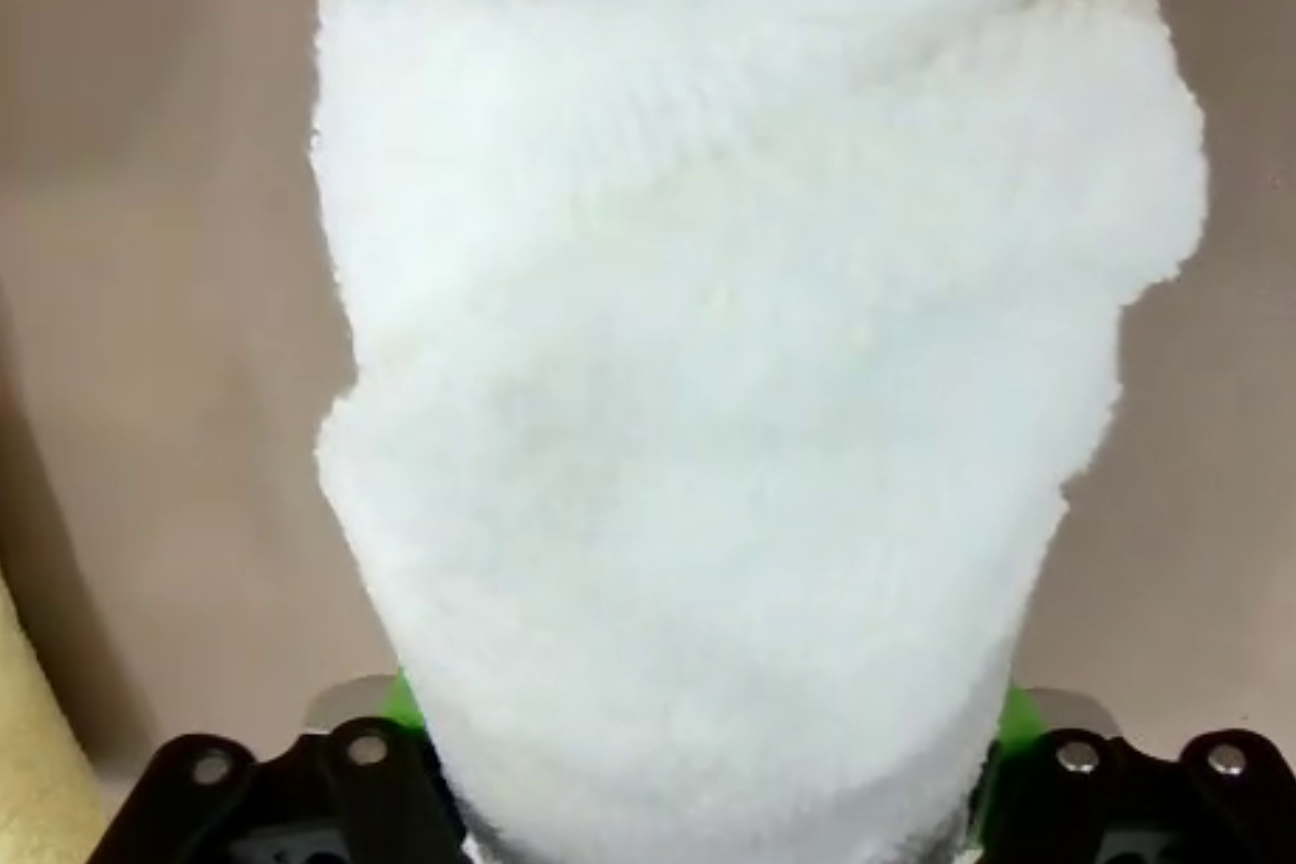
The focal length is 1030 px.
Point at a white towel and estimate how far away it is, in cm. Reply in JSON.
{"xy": [755, 168], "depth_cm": 6.8}
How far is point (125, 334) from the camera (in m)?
0.151
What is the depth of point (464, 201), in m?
0.071
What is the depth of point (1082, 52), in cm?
7.1
